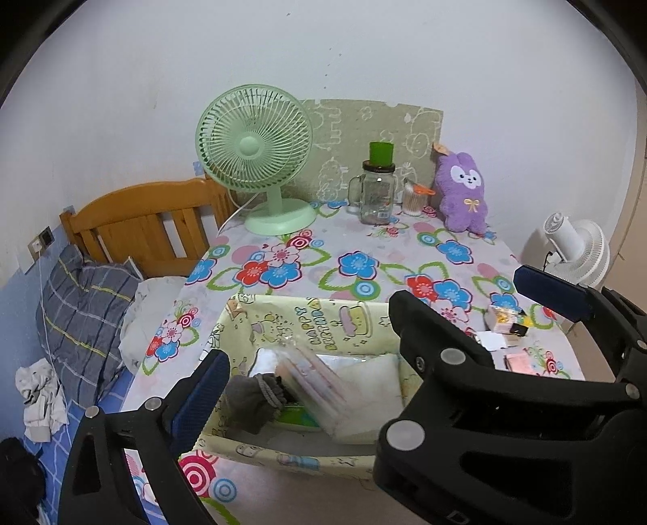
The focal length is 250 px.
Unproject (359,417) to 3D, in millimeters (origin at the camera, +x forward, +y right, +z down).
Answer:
(200, 30, 123)

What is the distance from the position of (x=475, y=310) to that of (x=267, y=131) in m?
0.455

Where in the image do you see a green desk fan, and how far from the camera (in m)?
(259,158), 0.383 m

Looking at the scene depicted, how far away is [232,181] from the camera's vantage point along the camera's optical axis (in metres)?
0.424

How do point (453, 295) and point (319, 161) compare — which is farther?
point (319, 161)

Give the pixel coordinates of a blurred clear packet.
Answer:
(311, 376)

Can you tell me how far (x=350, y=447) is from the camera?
21.2 cm

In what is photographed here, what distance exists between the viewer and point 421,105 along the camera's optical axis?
476 millimetres

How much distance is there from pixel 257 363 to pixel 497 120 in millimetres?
807

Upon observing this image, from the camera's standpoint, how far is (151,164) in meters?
0.572

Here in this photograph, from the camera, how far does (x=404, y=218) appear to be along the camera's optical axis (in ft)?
1.940

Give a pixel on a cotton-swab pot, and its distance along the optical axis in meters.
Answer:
[415,200], 0.573 meters

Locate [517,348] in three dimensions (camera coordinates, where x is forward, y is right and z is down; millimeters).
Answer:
(288, 293, 101)

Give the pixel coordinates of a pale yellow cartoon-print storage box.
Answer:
(307, 319)

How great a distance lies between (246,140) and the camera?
35.4 cm

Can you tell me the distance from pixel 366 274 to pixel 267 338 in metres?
0.216

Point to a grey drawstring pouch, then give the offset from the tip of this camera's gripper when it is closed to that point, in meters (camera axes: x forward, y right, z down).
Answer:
(255, 400), offset (0.068, -0.063, 0.071)

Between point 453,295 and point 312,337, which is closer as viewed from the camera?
point 312,337

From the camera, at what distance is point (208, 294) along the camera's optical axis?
397mm

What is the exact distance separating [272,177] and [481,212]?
1.615 ft

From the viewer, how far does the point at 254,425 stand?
7.59 inches

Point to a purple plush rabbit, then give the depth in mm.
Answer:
(463, 190), 506 mm

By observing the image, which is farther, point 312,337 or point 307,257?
point 307,257
